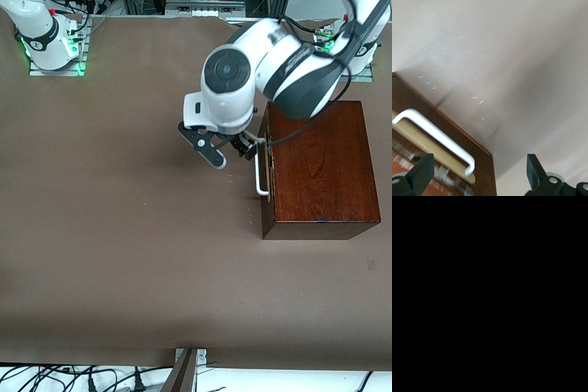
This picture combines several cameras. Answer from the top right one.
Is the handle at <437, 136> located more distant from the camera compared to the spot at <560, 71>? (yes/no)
no
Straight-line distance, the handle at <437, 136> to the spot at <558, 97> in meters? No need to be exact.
approximately 0.33m
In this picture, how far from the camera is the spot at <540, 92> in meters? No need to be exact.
approximately 0.42m
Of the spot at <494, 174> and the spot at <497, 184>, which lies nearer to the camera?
the spot at <494, 174>
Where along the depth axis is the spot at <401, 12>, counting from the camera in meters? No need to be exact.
approximately 0.35m
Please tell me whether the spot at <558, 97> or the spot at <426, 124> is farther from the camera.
the spot at <558, 97>
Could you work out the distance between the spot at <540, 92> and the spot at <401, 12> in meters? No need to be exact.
approximately 0.39m
